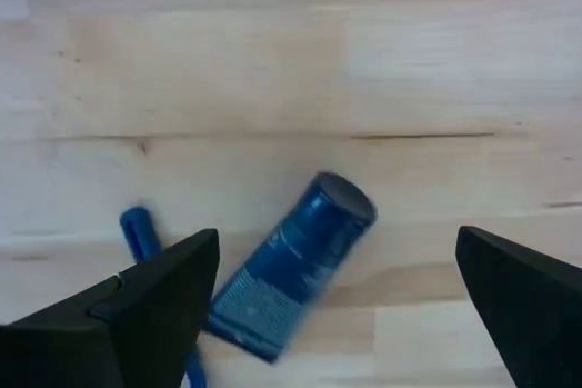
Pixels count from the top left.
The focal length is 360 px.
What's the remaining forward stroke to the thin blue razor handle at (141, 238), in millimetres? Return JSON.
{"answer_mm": 41}

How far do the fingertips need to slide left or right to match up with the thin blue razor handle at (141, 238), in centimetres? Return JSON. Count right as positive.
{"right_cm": -8.4}

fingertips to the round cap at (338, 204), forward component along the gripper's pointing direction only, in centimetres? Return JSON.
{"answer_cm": 2.4}

